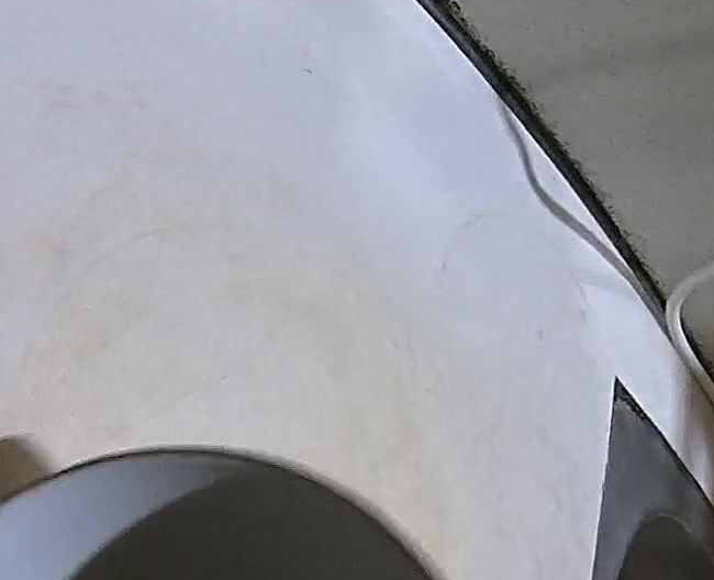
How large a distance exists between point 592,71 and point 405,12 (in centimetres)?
8.8

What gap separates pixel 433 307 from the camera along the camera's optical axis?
291mm

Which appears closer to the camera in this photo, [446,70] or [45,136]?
[45,136]

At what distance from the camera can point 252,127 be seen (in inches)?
9.56

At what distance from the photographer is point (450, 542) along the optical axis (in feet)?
0.88

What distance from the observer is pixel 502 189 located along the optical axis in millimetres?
348

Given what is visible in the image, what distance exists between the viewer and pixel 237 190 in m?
0.23

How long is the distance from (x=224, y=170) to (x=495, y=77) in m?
0.18

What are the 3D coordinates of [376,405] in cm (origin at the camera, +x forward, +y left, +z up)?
(25.5, -0.6, -3.6)

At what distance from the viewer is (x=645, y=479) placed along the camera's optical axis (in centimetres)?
40.6

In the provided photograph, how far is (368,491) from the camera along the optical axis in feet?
0.80

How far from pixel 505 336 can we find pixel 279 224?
0.12 m

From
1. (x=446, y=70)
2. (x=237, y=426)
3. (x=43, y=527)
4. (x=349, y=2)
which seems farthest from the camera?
(x=446, y=70)

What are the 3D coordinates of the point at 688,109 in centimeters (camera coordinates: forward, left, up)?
(34.8, -14.7, 8.8)

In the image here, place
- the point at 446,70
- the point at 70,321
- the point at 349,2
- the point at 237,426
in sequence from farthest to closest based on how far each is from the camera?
the point at 446,70 > the point at 349,2 > the point at 237,426 > the point at 70,321

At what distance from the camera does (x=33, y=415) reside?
16.9cm

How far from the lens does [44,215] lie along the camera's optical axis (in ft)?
0.60

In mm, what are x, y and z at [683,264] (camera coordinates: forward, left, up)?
(430, -177, 21)

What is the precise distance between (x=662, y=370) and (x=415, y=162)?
0.23 m

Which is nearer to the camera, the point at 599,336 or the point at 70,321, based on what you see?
the point at 70,321

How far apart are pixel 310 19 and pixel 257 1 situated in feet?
0.08

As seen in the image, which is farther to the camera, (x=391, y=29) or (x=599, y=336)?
(x=599, y=336)

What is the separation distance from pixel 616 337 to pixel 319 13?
22.6 cm
